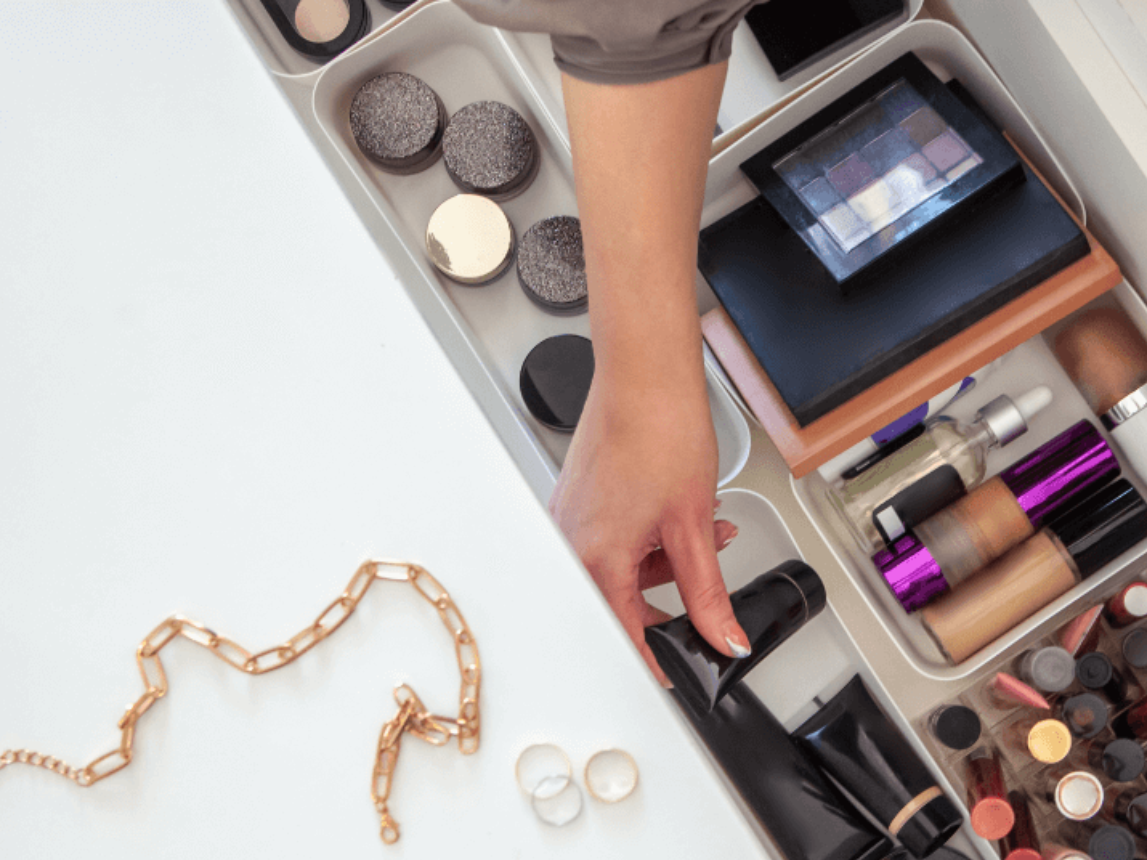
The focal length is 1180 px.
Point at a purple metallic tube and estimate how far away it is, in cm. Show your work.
Location: (995, 517)
Edges: (891, 589), (1104, 440)
Size in pixels = √((1104 - 891)² + (589 - 440)²) = 260 px
True size ≈ 11.0 cm
Depth = focal length × true size / size in pixels = 1180 × 11.0 / 260 = 49.9 cm
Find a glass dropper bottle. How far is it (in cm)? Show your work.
Location: (931, 469)
Edges: (849, 525), (1049, 390)
Size in pixels = √((1049 - 849)² + (525 - 390)²) = 241 px
True size ≈ 10.3 cm
Depth = focal length × true size / size in pixels = 1180 × 10.3 / 241 = 50.4 cm
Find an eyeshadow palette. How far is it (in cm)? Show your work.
Location: (879, 166)
Edges: (775, 206), (988, 127)
Size in pixels = √((988 - 775)² + (206 - 127)²) = 227 px
True size ≈ 9.2 cm
Depth = focal length × true size / size in pixels = 1180 × 9.2 / 227 = 47.8 cm
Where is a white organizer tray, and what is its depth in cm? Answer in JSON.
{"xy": [791, 706], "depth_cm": 50.1}
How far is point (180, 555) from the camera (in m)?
0.369
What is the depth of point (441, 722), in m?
0.358
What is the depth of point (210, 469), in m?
0.373
